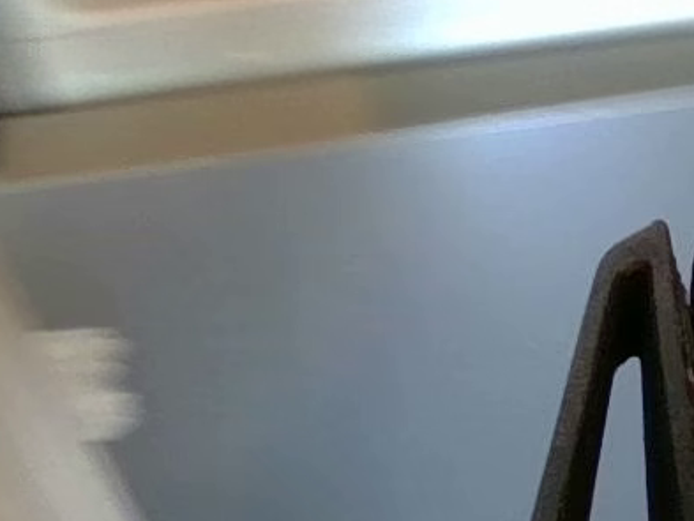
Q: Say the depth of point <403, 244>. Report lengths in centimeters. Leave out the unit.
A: 62.0
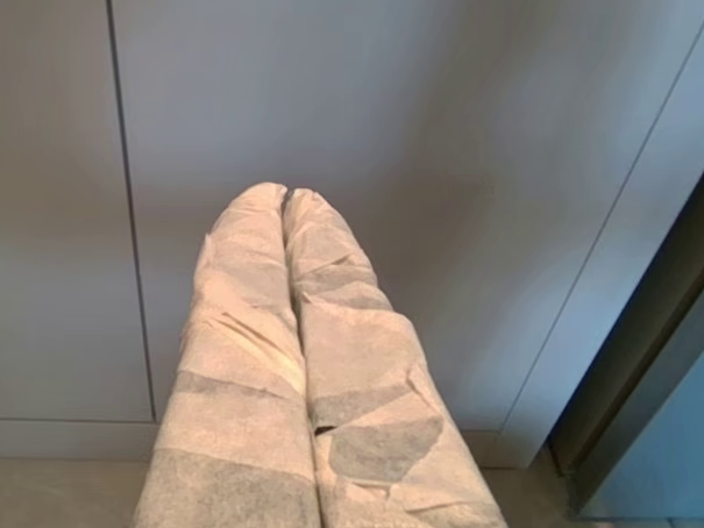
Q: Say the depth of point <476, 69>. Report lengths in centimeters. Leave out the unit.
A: 64.0
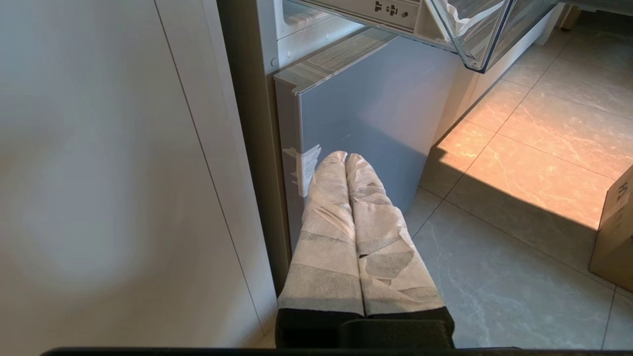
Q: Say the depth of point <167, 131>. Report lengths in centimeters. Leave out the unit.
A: 35.8
